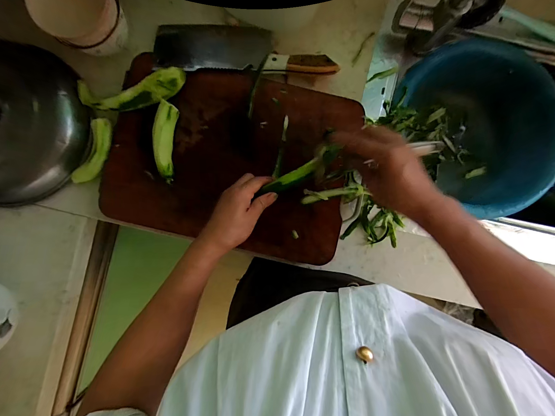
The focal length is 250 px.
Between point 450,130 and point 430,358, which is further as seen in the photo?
point 450,130

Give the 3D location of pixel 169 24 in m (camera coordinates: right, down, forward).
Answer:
(-0.185, -0.313, 0.428)

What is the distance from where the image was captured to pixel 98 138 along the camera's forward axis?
0.405m

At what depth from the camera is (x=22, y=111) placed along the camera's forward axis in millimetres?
384

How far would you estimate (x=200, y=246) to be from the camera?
303mm

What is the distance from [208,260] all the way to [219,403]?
0.159 metres

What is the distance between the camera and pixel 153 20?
443 mm

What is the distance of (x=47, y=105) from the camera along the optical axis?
15.68 inches

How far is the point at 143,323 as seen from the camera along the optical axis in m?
0.274

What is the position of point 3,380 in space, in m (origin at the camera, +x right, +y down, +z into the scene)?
(-0.464, 0.293, 0.424)

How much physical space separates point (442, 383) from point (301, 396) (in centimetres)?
8.7

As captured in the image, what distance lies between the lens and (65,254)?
0.441 m

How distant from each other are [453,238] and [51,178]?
22.99 inches

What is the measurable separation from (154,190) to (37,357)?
1.144 ft

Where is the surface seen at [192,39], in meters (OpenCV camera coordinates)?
(-0.145, -0.287, 0.428)

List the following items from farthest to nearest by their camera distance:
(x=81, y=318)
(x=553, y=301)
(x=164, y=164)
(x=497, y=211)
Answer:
(x=81, y=318) > (x=497, y=211) > (x=164, y=164) > (x=553, y=301)

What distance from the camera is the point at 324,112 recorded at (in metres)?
0.419

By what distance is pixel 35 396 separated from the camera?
42.2cm

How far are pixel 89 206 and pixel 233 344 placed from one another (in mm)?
389

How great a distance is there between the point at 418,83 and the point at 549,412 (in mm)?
475

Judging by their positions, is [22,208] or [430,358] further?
[22,208]

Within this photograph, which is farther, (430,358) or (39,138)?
(39,138)

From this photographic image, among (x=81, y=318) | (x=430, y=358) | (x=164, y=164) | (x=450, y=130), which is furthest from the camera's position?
(x=450, y=130)
